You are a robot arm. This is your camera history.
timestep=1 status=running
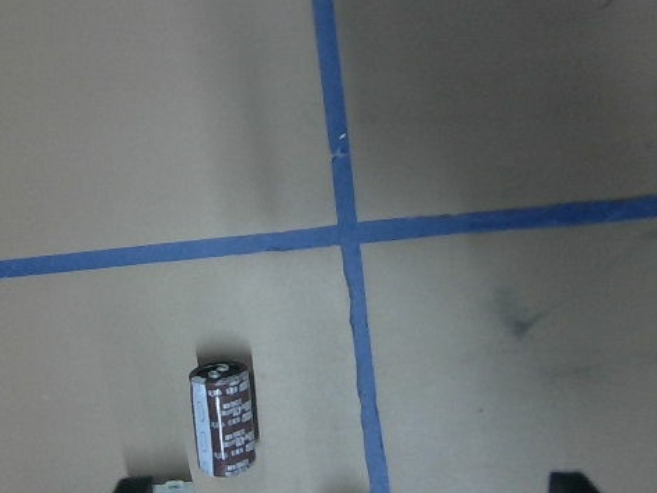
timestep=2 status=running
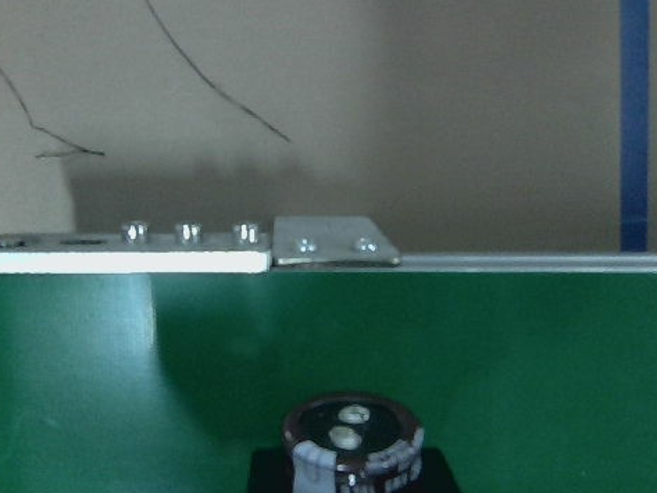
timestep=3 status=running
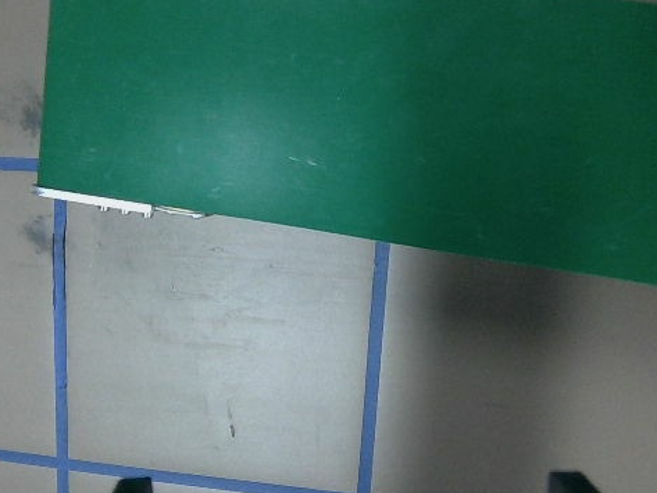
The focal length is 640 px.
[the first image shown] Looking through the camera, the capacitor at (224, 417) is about thirty-one centimetres away.
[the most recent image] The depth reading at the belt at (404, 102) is thirty-seven centimetres.
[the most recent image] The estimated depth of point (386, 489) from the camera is forty-eight centimetres.
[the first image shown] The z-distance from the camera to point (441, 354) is thirty-three centimetres.
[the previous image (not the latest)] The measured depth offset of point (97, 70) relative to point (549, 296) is five centimetres.
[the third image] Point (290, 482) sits forty-nine centimetres from the camera.
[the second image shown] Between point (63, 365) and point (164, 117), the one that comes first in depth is point (63, 365).
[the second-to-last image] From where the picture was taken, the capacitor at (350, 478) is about thirteen centimetres away.
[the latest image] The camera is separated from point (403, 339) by forty-seven centimetres.
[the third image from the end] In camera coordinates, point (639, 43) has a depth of thirty centimetres.
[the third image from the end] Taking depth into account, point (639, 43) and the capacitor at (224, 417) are twenty-six centimetres apart.
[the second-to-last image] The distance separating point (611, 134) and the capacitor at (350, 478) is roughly seventeen centimetres.
